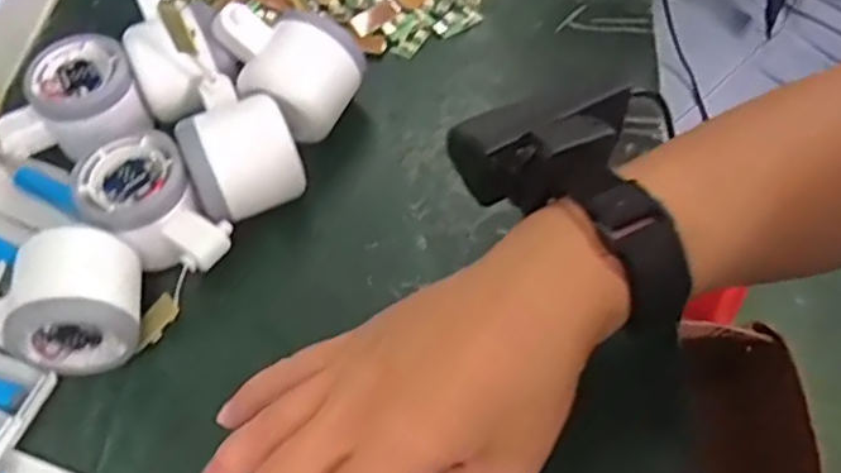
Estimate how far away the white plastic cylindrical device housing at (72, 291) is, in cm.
37.0
